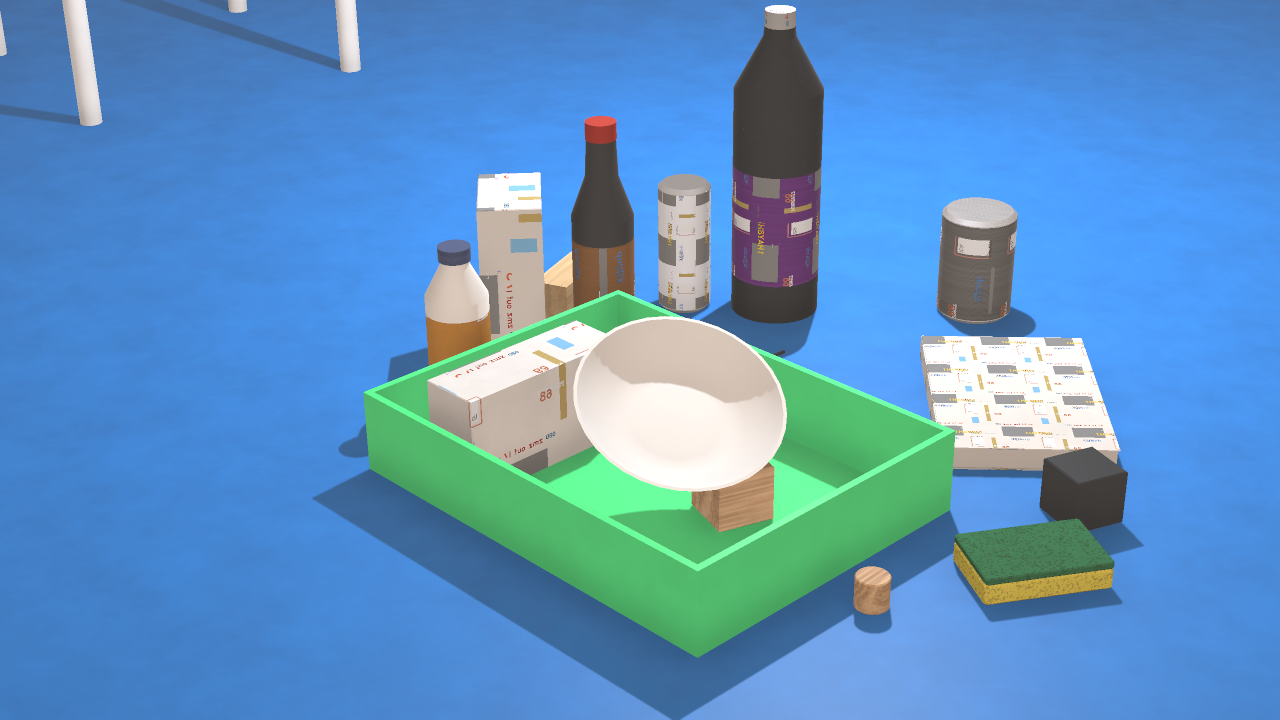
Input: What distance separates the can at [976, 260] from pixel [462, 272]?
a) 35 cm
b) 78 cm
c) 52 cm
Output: c
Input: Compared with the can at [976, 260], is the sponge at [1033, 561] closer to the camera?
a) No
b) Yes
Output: b
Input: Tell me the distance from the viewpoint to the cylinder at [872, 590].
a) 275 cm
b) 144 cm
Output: b
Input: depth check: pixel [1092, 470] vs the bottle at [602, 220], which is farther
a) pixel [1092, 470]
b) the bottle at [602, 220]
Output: b
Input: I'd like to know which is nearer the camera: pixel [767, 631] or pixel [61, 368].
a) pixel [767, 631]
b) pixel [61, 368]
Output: a
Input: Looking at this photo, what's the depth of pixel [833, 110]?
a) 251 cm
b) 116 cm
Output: a
